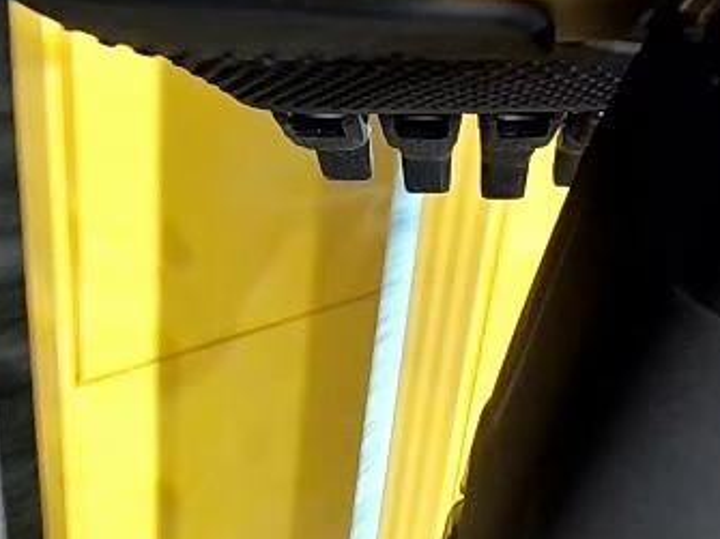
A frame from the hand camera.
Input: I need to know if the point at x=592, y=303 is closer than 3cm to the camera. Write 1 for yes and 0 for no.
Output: 0
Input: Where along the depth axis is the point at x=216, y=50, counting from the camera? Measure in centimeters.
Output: 7.4cm, roughly.
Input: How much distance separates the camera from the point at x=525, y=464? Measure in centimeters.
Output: 7.4cm.
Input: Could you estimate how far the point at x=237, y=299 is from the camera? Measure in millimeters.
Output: The point at x=237, y=299 sits about 805mm away.
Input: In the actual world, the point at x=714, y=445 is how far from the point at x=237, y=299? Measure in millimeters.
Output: Around 765mm.
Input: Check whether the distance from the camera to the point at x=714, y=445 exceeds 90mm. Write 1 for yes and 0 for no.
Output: 0
